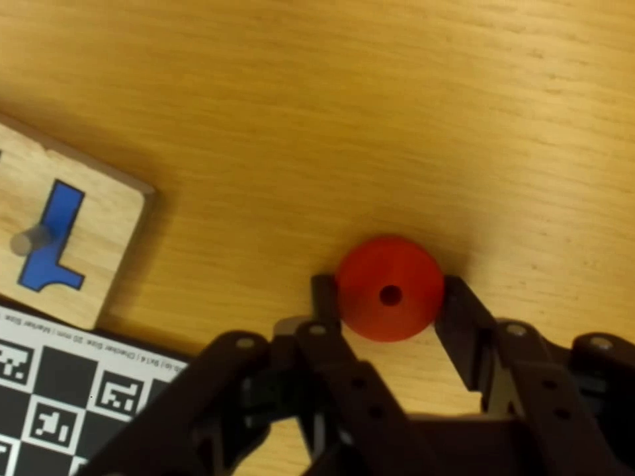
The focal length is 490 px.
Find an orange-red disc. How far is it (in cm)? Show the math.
Pixel: (389, 277)
Endpoints: (384, 234), (397, 340)
Span in pixels = √((397 − 384)² + (340 − 234)²) = 107 px
Physical span ≈ 3.6 cm
Depth = focal length × physical span / span in pixels = 490 × 3.6 / 107 = 16.5 cm
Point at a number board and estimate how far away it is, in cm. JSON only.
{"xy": [20, 171], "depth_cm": 15.0}
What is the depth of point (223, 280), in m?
0.171
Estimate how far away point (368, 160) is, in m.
0.157
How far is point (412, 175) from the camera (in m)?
0.158
